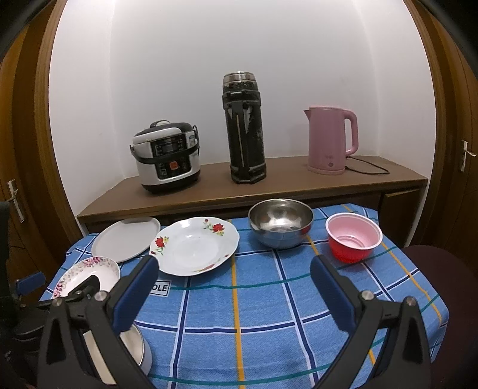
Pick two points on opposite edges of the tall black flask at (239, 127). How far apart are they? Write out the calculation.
Actual size ≈ 10.4 cm
Edges: (226, 129), (262, 125)
Size in the image = √((262 − 226)² + (129 − 125)²) = 36 px
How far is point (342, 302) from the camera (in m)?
0.065
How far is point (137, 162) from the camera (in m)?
0.491
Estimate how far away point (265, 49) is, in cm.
59.1
